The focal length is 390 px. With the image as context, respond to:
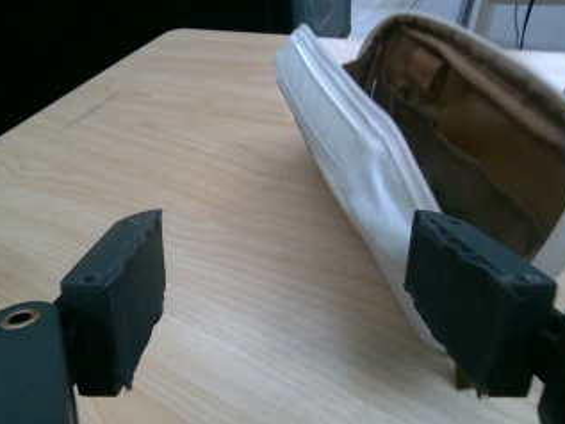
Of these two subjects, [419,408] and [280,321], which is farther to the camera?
[280,321]

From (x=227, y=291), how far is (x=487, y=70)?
188mm

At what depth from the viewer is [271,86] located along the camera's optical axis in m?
0.431

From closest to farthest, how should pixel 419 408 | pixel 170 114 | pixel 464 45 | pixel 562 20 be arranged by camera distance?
pixel 419 408, pixel 464 45, pixel 170 114, pixel 562 20

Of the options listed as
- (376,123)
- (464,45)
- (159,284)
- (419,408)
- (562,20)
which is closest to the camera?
(159,284)

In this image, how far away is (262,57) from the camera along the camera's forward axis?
48.8 cm

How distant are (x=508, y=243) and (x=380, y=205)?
0.088m

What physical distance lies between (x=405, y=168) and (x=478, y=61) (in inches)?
4.15

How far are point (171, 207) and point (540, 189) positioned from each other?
239mm

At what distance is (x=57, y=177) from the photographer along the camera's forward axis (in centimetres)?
35.1

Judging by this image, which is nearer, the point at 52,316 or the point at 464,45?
the point at 52,316

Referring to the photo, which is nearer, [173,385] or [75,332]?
[75,332]

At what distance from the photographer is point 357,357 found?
20.6cm

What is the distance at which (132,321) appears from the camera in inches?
2.97

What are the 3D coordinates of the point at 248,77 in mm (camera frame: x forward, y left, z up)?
(454, 41, 159)

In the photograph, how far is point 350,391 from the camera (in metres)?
0.195

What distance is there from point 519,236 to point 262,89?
30.9 cm

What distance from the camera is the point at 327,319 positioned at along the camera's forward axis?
223 millimetres

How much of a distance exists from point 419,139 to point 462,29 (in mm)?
67

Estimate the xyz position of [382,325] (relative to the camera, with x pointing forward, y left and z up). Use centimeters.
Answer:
(21.8, -5.5, -6.2)

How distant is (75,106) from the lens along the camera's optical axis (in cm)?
45.4

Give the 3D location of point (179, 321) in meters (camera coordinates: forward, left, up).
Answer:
(0.230, 0.063, -0.066)

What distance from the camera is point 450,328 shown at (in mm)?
85
